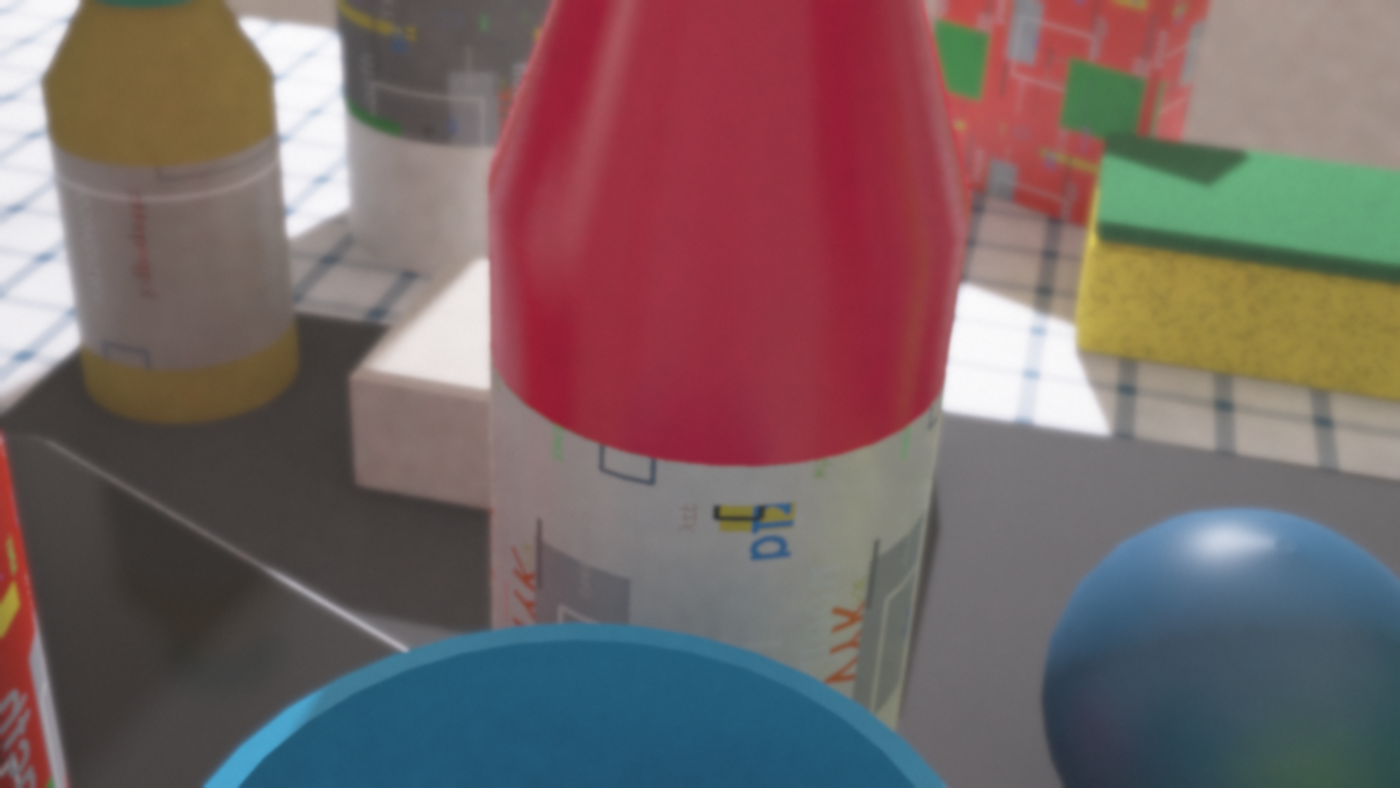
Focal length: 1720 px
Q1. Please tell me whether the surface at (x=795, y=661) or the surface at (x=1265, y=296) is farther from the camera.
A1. the surface at (x=1265, y=296)

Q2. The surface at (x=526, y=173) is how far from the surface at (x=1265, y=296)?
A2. ~296mm

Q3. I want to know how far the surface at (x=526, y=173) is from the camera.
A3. ~198mm

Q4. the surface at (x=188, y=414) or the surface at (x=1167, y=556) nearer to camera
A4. the surface at (x=1167, y=556)

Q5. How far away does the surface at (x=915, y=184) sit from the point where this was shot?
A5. ~195mm

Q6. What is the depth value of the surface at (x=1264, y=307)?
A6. ~445mm

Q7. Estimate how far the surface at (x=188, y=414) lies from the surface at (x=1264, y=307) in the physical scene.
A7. ~272mm

